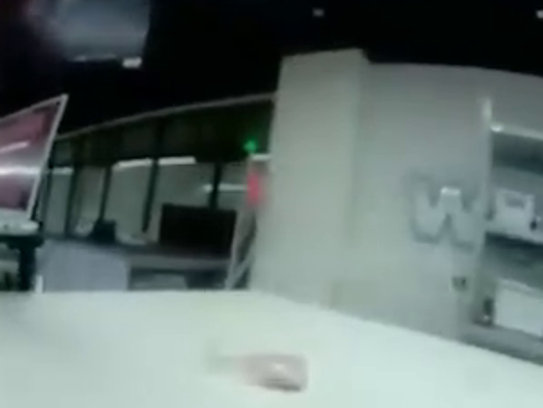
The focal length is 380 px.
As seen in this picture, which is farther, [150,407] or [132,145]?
[132,145]

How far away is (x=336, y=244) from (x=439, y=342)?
73.18 inches

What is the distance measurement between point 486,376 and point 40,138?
0.95 meters

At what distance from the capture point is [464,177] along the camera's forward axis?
8.623ft

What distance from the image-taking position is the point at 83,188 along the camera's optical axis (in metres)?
4.81

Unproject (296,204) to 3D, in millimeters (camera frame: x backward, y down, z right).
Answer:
(-2932, 4, 193)

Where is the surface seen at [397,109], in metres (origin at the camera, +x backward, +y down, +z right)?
(-2.942, -0.799, 1.031)

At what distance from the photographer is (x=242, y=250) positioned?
2962 millimetres

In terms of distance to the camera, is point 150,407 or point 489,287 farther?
point 489,287

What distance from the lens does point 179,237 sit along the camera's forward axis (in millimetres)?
3287

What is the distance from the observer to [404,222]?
2.77 metres

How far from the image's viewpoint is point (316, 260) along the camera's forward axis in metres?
2.79

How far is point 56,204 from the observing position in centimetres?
499.4

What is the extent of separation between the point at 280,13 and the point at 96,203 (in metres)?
3.38

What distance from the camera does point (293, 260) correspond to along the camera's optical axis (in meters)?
2.86

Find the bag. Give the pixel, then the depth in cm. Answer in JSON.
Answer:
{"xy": [269, 369], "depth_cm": 41.0}

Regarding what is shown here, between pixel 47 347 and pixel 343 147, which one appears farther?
pixel 343 147

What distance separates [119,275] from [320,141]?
69.68 inches
